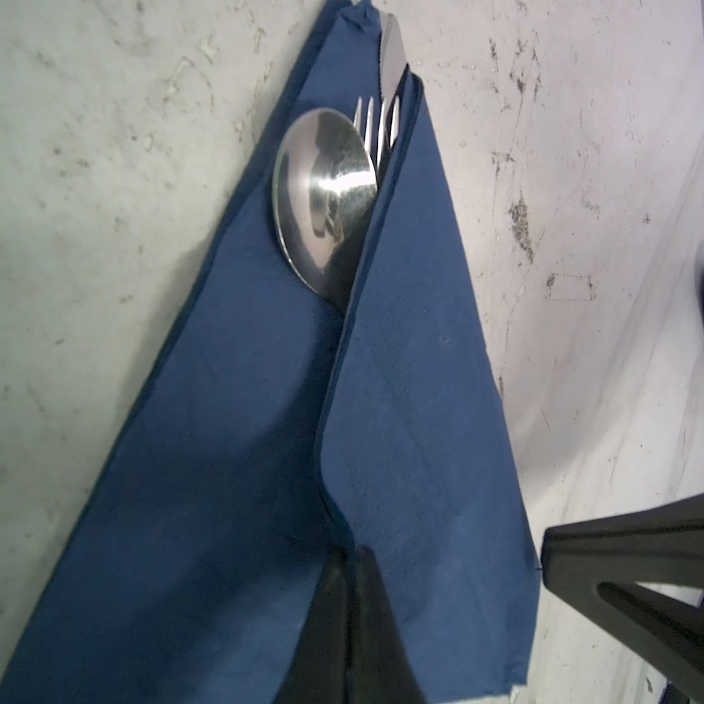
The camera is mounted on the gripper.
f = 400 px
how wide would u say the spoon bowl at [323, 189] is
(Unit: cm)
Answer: 3.0 cm.
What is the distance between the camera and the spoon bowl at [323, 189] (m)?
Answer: 0.110 m.
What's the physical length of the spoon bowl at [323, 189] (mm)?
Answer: 48 mm.
